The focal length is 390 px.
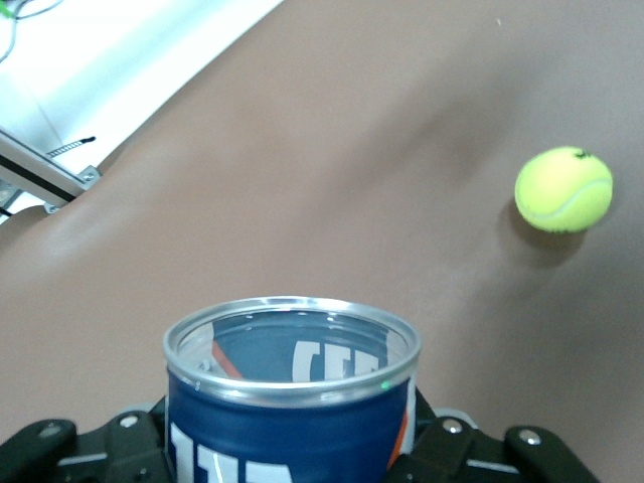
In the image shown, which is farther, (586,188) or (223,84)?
(223,84)

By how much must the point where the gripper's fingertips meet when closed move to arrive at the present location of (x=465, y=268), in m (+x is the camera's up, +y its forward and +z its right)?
(0.042, 0.181, 0.135)

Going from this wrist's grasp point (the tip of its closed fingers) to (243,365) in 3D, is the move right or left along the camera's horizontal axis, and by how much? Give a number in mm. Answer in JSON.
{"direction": "left", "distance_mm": 20}

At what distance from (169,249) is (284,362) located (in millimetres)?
324

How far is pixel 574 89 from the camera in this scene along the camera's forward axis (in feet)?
1.248

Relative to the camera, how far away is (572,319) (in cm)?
31.0

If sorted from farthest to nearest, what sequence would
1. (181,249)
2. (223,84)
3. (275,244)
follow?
(223,84)
(181,249)
(275,244)

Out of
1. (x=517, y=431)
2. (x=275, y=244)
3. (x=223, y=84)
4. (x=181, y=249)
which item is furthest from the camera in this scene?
(x=223, y=84)

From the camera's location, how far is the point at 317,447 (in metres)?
0.086

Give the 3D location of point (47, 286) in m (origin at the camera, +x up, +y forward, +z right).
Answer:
(-0.048, 0.454, -0.326)

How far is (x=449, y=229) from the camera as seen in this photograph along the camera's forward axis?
0.361m

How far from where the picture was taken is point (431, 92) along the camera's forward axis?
420 mm

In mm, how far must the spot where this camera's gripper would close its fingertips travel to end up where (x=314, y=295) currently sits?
207

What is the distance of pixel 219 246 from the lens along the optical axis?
41.6cm

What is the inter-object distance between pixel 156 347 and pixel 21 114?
0.488 metres

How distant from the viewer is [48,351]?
422mm

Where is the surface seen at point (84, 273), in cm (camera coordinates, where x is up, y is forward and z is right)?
(-3.2, 44.8, -27.9)

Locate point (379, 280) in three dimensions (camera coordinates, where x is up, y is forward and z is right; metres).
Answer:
(-0.032, 0.361, 0.051)

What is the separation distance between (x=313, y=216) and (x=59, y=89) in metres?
0.504

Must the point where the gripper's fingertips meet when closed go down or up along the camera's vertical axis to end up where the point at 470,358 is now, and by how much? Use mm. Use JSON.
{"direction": "down", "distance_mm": 30}

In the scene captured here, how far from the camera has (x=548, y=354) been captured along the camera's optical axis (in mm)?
305

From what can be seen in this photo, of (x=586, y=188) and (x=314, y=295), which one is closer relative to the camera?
(x=586, y=188)

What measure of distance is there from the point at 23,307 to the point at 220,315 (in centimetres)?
44.8

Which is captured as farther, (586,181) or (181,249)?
(181,249)

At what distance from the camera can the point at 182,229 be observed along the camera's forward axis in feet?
1.428

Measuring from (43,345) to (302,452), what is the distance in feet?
1.519

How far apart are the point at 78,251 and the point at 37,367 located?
134 mm
